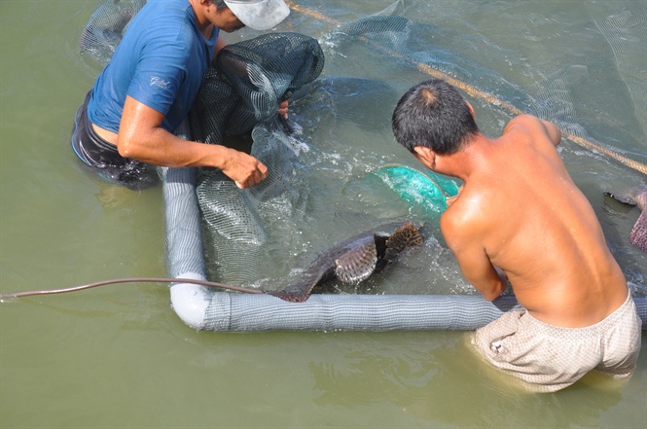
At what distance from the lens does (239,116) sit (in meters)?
4.54

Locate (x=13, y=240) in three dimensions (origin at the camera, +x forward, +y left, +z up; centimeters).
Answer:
(402, 191, -16)

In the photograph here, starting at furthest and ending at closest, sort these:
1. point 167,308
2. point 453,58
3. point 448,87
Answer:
1. point 453,58
2. point 167,308
3. point 448,87

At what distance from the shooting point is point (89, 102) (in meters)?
4.38

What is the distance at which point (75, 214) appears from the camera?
4242mm

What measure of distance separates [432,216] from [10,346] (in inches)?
105

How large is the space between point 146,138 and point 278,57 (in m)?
1.26

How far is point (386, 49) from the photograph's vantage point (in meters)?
5.69

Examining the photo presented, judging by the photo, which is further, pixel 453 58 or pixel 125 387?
pixel 453 58

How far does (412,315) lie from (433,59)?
9.04 ft

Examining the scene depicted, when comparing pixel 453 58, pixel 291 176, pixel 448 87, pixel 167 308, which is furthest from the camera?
pixel 453 58

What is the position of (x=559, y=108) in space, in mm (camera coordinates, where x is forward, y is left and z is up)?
(5270, -1901, 853)

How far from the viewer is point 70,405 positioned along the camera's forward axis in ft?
10.6

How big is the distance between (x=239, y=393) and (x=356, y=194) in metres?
1.76

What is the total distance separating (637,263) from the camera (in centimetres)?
427

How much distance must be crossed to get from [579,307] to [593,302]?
0.08 meters

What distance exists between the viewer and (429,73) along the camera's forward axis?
5527mm

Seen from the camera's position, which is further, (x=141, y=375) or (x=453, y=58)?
(x=453, y=58)

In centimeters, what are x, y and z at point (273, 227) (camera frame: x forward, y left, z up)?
(420, 32, -8)

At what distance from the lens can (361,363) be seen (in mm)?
3570

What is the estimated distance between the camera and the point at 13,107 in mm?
4949

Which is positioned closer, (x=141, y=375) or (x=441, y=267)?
(x=141, y=375)

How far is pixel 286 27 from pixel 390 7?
97 centimetres
